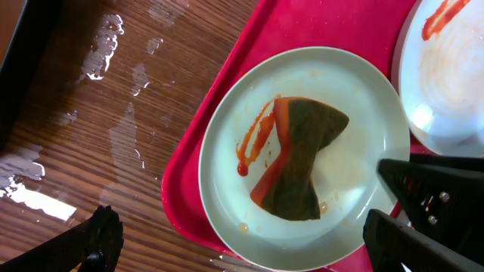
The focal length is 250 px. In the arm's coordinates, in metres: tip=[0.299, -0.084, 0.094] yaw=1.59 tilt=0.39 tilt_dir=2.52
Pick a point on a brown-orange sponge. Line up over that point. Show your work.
Brown-orange sponge: at (298, 166)
Spot straight below the gripper: (210, 162)
Gap right in the picture ≈ 0.060 m
Gap up in the picture ≈ 0.001 m
Picture right, in the arm's axes = (cos(yaw), sin(yaw)) = (cos(1.59), sin(1.59)) = (-0.019, 1.000)
Picture up, in the arm's axes = (-sin(yaw), cos(yaw)) = (-1.000, -0.019)
Move = gap right × picture right + gap up × picture up = 0.060 × (-0.019, 1.000) + 0.001 × (-1.000, -0.019) = (-0.002, 0.060) m
Goal = tip + move = (0.299, -0.084) + (-0.002, 0.060) = (0.297, -0.024) m
Length of the move = √((-0.002)² + 0.060²) = 0.060 m
Lined up before the move (within 0.02 m)? 0.060 ≥ 0.02, so no
